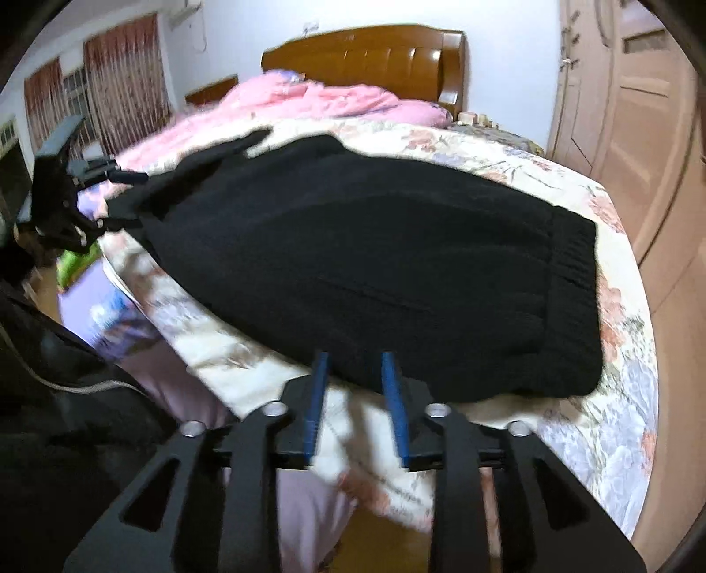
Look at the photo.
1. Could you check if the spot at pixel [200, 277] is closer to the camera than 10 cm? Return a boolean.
False
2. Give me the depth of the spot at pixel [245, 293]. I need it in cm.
17.4
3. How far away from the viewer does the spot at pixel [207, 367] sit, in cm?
16.0
